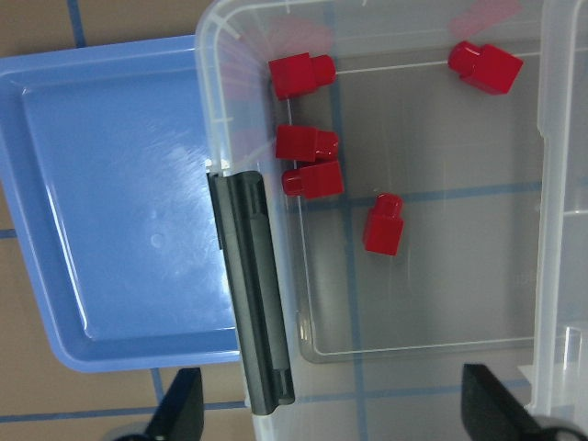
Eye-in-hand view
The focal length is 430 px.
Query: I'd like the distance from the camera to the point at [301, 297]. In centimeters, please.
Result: 47 cm
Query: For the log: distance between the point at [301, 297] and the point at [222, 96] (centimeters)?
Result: 28 cm
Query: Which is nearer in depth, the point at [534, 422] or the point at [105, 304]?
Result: The point at [534, 422]
